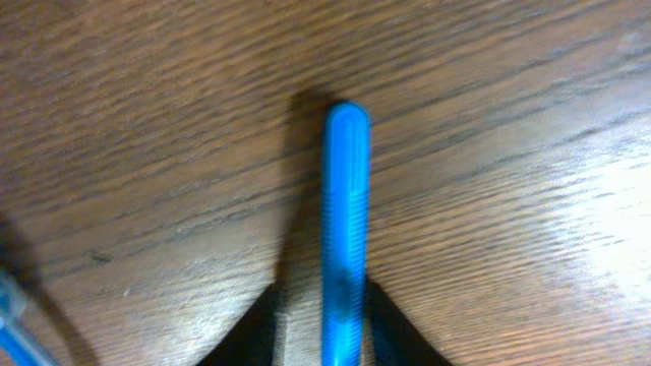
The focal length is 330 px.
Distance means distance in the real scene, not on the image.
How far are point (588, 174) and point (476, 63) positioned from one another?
0.042 metres

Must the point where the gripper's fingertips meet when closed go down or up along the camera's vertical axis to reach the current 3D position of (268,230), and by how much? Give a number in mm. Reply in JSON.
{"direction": "up", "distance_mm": 21}

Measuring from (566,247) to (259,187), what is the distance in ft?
0.281

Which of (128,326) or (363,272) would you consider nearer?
(363,272)

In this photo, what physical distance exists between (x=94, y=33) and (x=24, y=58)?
0.020 metres

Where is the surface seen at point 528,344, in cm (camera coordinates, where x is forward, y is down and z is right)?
(10.0, 4.9, 6.2)

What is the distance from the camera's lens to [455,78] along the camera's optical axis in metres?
0.079

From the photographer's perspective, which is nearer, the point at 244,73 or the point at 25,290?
the point at 244,73

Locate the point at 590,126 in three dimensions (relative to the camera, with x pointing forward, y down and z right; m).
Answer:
(0.080, -0.014, 0.065)

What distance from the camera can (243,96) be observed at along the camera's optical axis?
82 mm

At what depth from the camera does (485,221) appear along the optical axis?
89 mm

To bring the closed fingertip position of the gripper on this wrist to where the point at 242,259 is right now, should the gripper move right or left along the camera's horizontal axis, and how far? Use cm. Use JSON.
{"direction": "left", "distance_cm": 2.3}

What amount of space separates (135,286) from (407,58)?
0.330 feet

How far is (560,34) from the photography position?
0.075 metres

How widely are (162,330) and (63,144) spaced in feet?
0.205

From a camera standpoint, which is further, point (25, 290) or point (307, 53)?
point (25, 290)

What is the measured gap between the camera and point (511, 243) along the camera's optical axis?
3.57 inches

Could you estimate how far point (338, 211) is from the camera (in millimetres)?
77

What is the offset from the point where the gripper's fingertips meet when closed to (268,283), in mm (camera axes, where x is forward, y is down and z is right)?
(2, -4, -16)

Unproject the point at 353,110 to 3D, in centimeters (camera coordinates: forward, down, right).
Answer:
(7.3, -1.6, 0.6)

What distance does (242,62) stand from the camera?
0.262 ft

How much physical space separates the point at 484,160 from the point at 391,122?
26 mm

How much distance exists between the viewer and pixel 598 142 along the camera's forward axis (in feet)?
0.268

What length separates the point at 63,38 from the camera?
0.263 feet

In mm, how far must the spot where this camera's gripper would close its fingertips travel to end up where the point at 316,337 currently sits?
16
